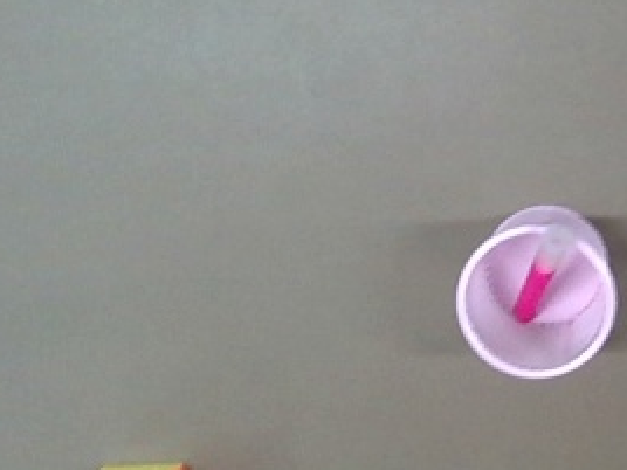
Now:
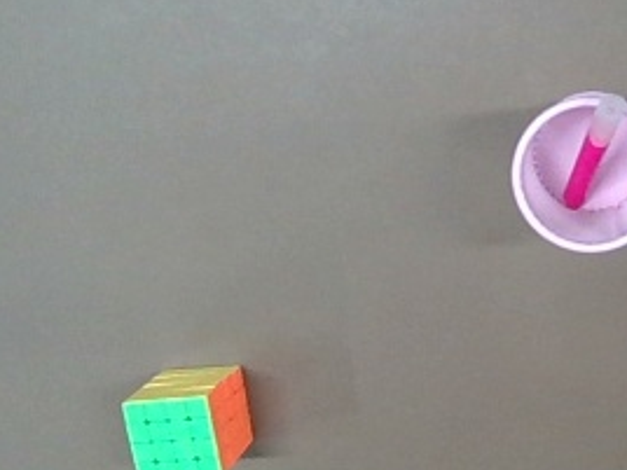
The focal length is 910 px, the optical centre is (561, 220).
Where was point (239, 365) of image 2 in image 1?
[182, 464]
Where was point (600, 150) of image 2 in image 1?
[546, 277]
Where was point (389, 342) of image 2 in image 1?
[334, 447]
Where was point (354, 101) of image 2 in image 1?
[308, 205]
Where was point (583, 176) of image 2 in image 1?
[529, 303]
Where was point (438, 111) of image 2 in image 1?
[392, 218]
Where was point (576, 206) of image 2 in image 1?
[527, 320]
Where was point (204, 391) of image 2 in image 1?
out of view
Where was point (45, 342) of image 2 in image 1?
out of view
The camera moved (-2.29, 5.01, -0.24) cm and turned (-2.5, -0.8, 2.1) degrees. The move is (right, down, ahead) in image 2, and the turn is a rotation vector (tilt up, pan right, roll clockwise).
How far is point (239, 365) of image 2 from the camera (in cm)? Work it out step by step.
Same point in image 1: (182, 464)
Lens distortion: small
Without the rotation = (182, 464) rotated by (2.5, 0.8, -2.1) degrees = (209, 434)
Shift in y = 434 - 365 = 69 px
Pixels from centre = 434 - 220 = 214 px
Depth = (focal length * move down - pixels from centre * move ahead) / shift = (910 * 5.01 - 214 * (-0.24)) / 69 = (4559.1 - (-51.36)) / 69 = 4610.46 / 69 = 66.8 cm
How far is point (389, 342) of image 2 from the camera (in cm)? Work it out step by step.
Same point in image 1: (334, 447)
Lens distortion: small
Without the rotation = (334, 447) rotated by (2.5, 0.8, -2.1) degrees = (357, 412)
Shift in y = 412 - 342 = 70 px
Pixels from centre = 412 - 220 = 192 px
Depth = (focal length * move down - pixels from centre * move ahead) / shift = (910 * 5.01 - 192 * (-0.24)) / 70 = (4559.1 - (-46.08)) / 70 = 4605.18 / 70 = 65.8 cm
